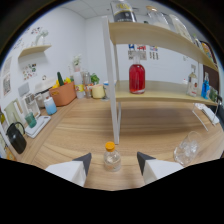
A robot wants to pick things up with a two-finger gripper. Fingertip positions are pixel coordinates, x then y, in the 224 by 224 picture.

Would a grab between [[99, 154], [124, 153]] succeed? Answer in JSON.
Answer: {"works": true}

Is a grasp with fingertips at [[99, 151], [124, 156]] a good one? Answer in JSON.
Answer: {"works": true}

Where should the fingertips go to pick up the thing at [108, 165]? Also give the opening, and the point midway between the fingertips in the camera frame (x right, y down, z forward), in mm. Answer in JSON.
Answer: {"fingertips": [[99, 155], [123, 156]], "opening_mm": 49, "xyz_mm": [-1, 89, 163]}

